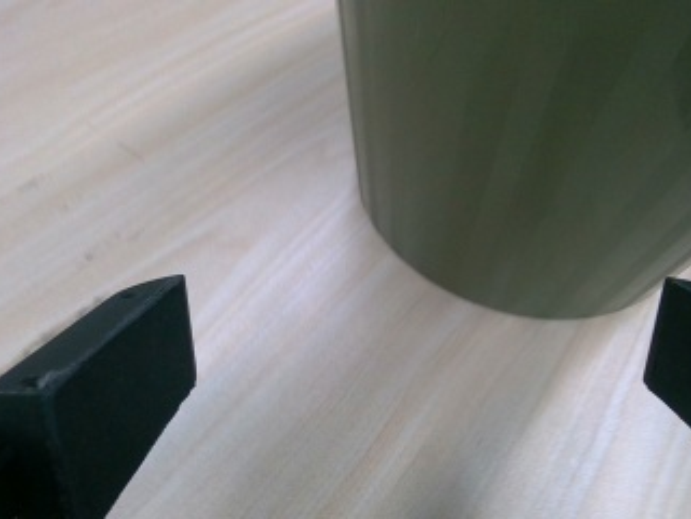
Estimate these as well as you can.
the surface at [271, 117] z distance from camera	260 millimeters
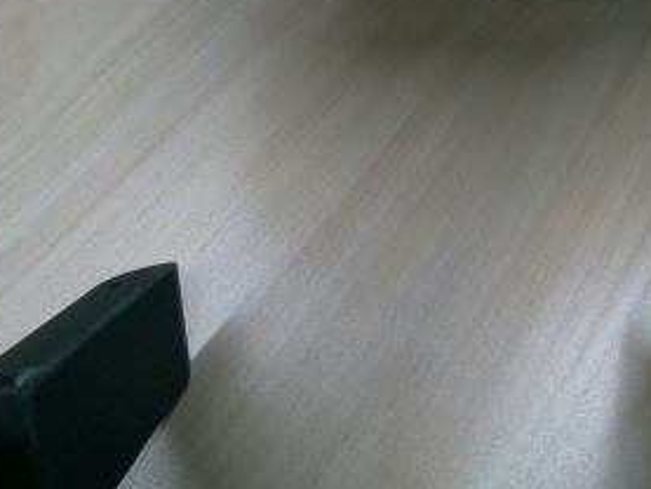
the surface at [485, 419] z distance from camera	91 millimeters
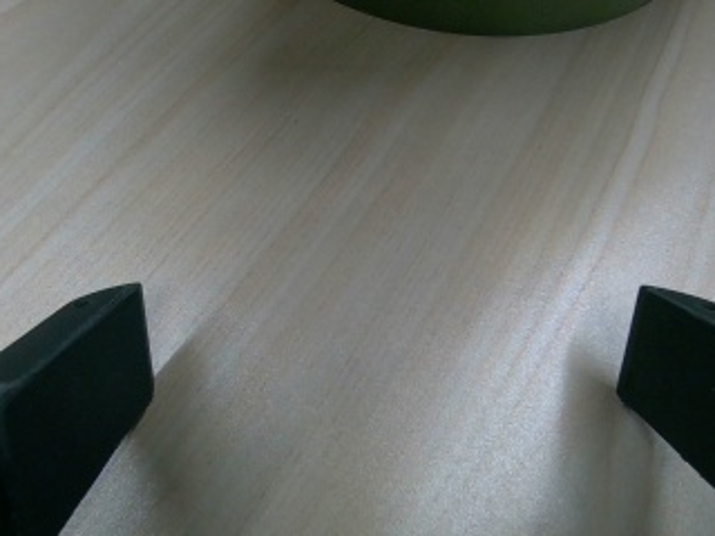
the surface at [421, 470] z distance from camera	92 millimeters
